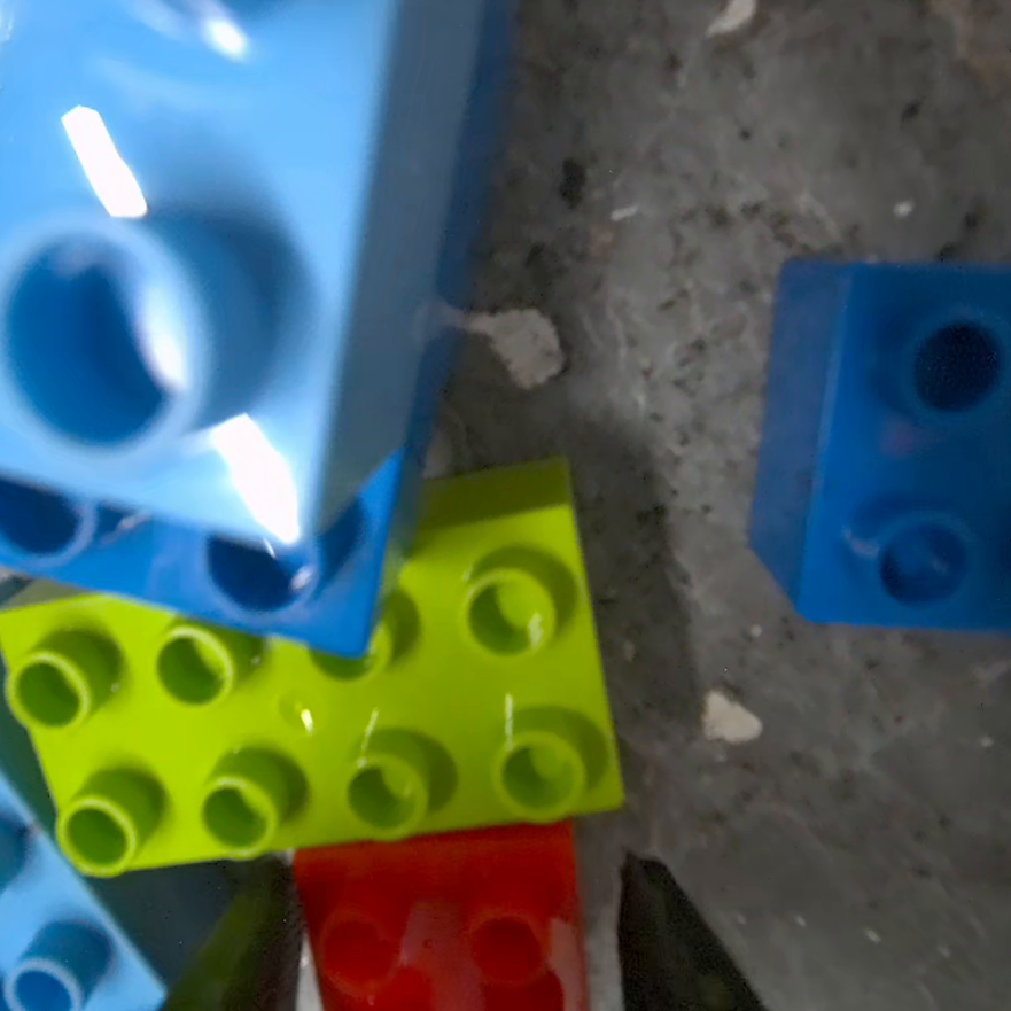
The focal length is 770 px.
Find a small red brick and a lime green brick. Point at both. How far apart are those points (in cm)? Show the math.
Small red brick: at (445, 969), depth: about 8.6 cm
Lime green brick: at (313, 715), depth: about 8.0 cm
Gap in the image plane: about 3.2 cm
Depth gap = 8.6 - 8.0 = 0.6 cm
Distance = sqrt(gap in the image plane^2 + depth gap^2) = sqrt(3.2^2 + 0.6^2) = 3.3 cm
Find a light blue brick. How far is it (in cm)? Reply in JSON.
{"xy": [1, 123], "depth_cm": 3.2}
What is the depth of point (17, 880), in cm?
9.1
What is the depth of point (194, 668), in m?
0.080
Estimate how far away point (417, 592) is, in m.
0.076
